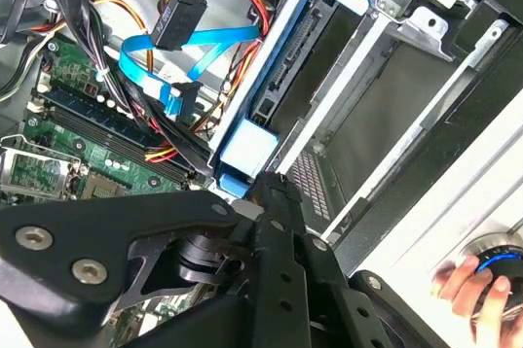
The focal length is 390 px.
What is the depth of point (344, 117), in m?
0.344
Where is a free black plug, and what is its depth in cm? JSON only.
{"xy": [177, 21], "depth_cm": 15.4}
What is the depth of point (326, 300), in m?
0.099
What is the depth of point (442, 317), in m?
0.427
